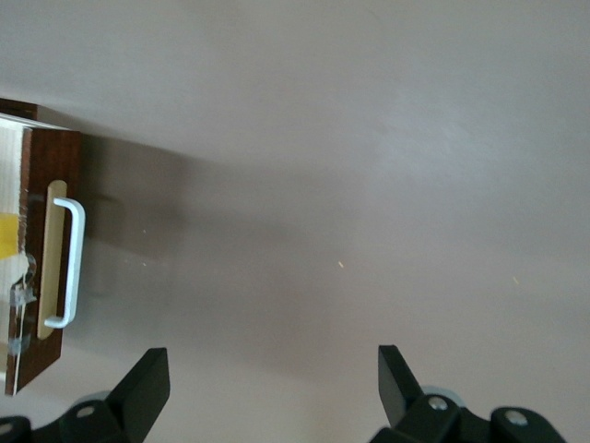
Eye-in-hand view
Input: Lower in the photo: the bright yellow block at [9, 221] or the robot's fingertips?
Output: The robot's fingertips.
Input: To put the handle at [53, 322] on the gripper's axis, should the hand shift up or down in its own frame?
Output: Down.
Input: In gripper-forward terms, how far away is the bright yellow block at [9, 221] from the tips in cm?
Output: 28 centimeters.
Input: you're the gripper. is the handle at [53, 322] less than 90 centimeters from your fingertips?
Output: Yep.
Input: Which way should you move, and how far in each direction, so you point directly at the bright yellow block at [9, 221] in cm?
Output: Left 34 centimeters and up 3 centimeters.
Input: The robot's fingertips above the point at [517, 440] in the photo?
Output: Yep.
